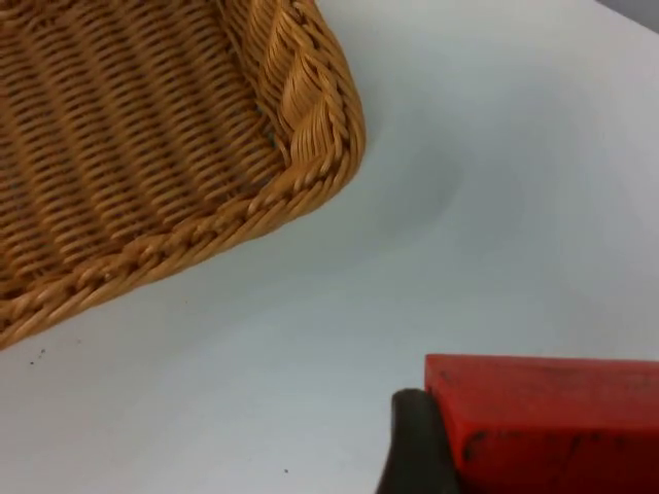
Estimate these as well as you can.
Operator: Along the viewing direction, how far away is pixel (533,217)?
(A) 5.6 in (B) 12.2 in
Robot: (B)
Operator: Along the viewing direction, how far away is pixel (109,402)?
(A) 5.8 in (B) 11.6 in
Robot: (B)
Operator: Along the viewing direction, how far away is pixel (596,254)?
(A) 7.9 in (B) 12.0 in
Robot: (B)
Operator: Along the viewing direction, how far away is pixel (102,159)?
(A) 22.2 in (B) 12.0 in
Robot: (B)
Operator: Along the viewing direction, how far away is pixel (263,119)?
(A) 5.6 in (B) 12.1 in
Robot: (B)
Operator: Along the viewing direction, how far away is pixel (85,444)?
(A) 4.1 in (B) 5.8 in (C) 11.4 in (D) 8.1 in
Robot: (C)
